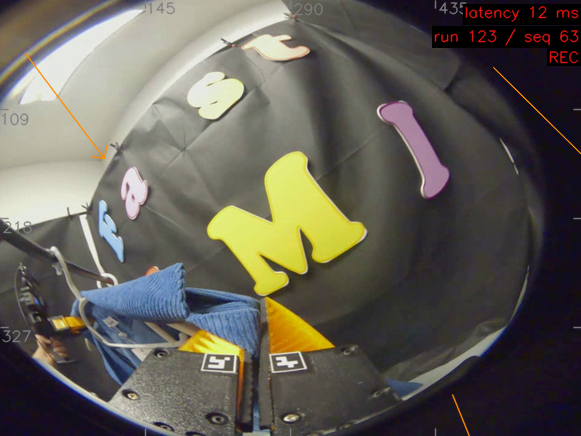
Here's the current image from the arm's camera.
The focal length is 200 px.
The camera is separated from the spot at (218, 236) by 535 mm.
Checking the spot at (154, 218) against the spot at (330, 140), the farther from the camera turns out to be the spot at (154, 218).
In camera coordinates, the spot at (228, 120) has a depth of 542 mm.
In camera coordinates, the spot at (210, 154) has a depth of 557 mm.
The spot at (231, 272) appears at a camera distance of 537 mm.
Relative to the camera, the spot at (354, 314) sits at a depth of 471 mm.
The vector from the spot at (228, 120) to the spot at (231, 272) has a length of 557 mm.
